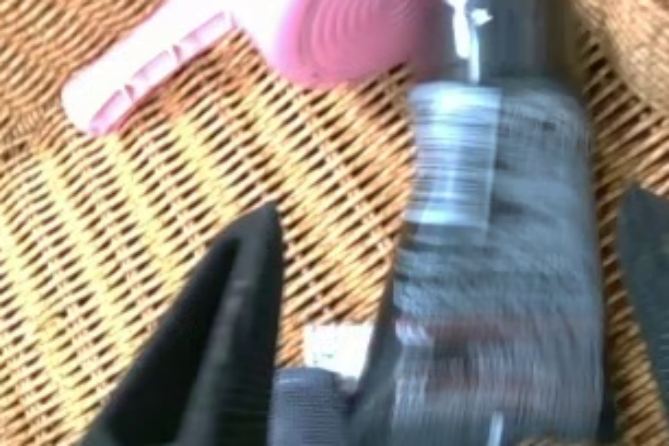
[request] Hey, how wide's the barcode label @ (453,106)? Use millimetres.
[reply] 23 mm.
[request] camera to the barcode label @ (453,106) distance pls
Use millimetres.
[reply] 195 mm.
[request] Tell me how long the barcode label @ (453,106) is, end to end. Use millimetres.
[reply] 40 mm.
